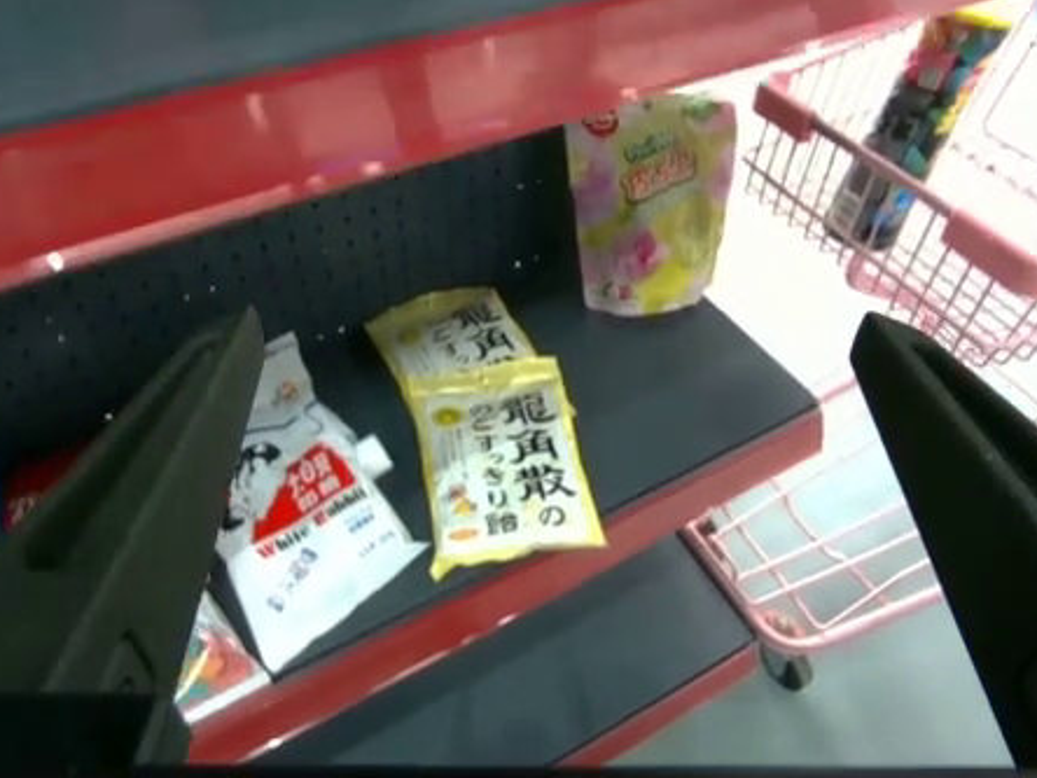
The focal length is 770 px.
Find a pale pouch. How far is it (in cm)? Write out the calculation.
Location: (652, 199)
Endpoints: (576, 212), (727, 197)
Span in the image = sqrt((727 - 576)^2 + (212 - 197)^2) = 152 px
True span: about 14.8 cm
Distance = focal length * true span / span in the image = 770 * 14.8 / 152 = 75.0 cm
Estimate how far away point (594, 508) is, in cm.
58.5
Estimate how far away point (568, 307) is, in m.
0.757
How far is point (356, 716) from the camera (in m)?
0.865
